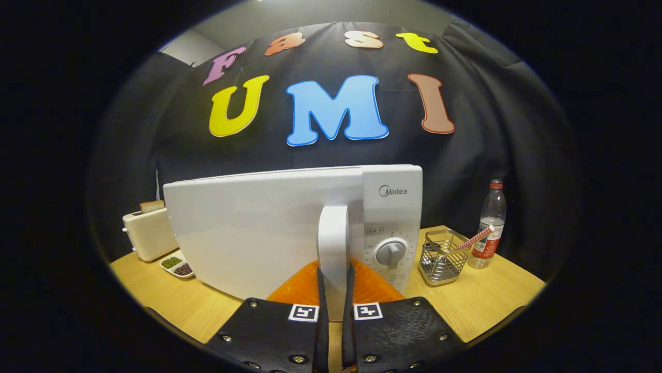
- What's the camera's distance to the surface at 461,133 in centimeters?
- Roughly 44.4 centimetres
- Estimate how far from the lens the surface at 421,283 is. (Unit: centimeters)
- Roughly 24.8 centimetres
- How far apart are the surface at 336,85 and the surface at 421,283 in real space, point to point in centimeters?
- Roughly 68.9 centimetres
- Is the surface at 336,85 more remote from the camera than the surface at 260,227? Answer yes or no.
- Yes
